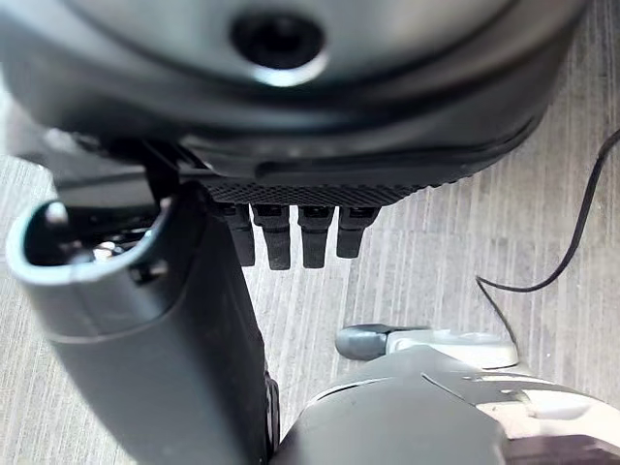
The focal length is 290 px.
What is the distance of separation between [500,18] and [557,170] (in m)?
0.70

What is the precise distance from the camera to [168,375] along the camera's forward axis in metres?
0.05

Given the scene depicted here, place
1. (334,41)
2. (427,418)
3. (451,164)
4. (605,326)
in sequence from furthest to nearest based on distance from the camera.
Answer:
(605,326) > (427,418) > (451,164) > (334,41)

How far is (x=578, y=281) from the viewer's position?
54.2 cm

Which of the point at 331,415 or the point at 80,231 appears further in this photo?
the point at 331,415

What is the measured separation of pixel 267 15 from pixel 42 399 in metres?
0.93

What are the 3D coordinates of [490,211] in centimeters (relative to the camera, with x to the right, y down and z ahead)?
(36.2, -6.2, 58.6)

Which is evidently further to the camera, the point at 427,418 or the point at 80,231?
the point at 427,418

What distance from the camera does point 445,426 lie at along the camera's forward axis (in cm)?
11.3

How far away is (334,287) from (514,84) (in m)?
0.61

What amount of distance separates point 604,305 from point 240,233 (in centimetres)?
70.4

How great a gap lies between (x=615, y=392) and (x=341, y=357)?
0.49 meters

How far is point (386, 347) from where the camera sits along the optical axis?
55.0 centimetres

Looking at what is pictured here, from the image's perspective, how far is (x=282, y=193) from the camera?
81 millimetres

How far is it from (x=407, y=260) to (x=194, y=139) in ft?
2.00

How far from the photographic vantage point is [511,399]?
0.458 ft

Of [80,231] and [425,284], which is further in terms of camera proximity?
[425,284]

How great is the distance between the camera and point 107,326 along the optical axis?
4.2cm

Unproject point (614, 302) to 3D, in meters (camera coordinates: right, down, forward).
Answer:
(0.553, 0.108, 0.524)

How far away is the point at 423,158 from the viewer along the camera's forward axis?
6.3cm

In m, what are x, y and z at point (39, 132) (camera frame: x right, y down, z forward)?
(-0.043, -0.017, 0.046)

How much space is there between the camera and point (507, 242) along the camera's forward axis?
57.4cm

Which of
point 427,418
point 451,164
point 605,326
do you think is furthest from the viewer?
point 605,326
